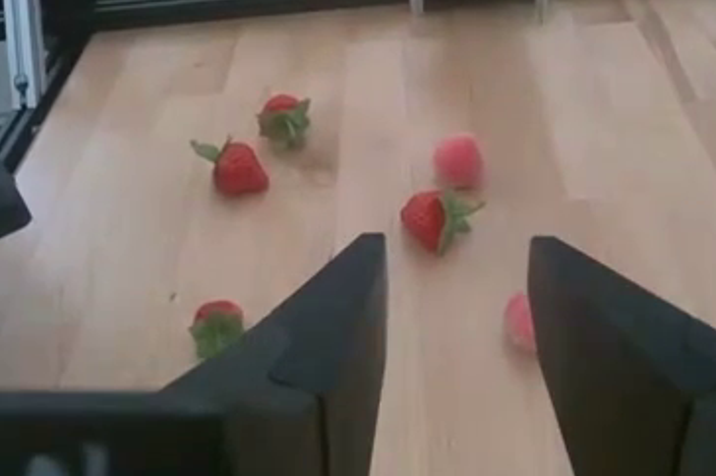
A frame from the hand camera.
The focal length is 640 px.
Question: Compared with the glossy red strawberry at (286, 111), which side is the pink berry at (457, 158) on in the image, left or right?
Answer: right

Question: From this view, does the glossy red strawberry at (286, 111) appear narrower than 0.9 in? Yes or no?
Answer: No

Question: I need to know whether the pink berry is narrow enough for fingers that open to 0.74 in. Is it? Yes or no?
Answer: No

